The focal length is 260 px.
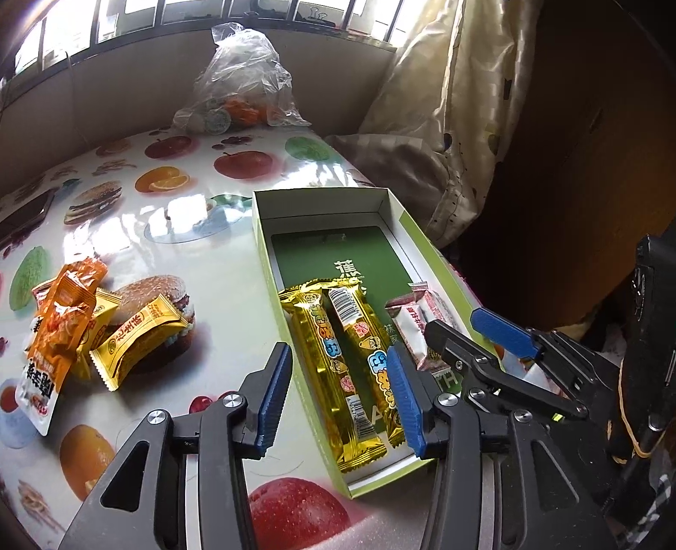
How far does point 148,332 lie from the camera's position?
13.9 cm

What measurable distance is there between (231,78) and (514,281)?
0.955 metres

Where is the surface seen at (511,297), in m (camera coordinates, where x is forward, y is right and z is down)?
(0.778, 0.610, 0.074)

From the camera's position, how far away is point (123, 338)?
0.131m

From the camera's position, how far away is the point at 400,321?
20.3 centimetres

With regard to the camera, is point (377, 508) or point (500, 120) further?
point (500, 120)

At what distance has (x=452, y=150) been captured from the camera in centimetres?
49.5

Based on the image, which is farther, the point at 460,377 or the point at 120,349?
the point at 460,377

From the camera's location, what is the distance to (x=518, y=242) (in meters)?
0.722

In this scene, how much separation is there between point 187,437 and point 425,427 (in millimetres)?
74

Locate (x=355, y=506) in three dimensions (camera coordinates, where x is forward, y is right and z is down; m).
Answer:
(0.120, 0.011, 0.147)

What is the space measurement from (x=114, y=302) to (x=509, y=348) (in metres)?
0.298

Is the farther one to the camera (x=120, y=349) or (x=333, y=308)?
(x=333, y=308)

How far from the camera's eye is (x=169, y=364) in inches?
5.86

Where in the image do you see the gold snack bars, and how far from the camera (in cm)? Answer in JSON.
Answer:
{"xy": [326, 360], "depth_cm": 15.6}

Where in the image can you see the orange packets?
[60,312]

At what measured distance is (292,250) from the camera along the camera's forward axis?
23.5cm

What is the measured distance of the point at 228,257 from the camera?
219mm

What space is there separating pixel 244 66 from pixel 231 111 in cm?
8.6
